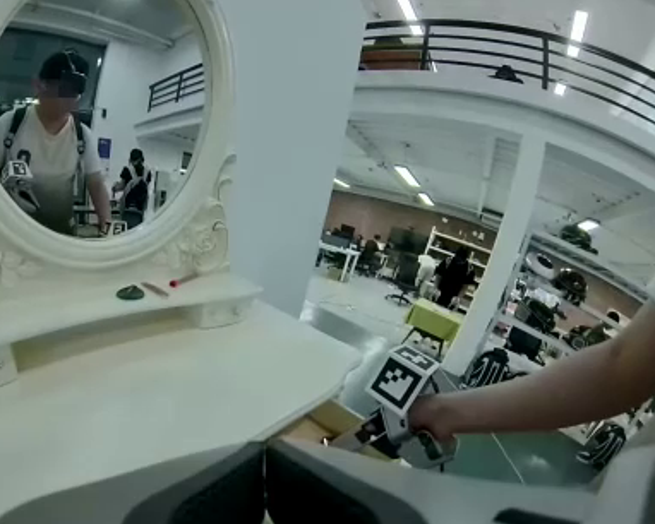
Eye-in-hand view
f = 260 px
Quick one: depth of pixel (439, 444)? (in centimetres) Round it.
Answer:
30
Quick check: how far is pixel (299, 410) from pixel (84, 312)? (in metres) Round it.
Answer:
0.40
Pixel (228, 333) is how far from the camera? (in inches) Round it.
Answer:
22
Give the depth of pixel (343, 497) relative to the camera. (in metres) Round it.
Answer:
0.06
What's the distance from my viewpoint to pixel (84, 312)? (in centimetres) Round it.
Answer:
30
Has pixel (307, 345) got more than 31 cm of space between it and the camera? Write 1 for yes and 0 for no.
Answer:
1
